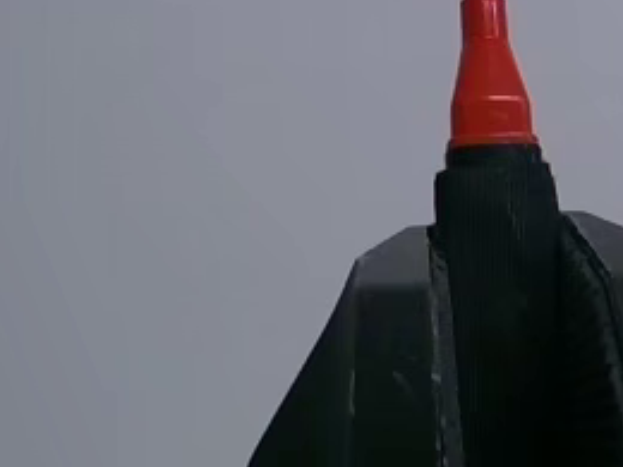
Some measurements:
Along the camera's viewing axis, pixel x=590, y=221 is nine centimetres out.
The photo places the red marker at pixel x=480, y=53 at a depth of ten centimetres.
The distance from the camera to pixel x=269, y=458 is seven centimetres.
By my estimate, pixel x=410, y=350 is seven centimetres from the camera.
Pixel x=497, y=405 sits eight centimetres from the camera.
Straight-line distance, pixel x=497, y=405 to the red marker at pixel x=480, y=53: four centimetres.
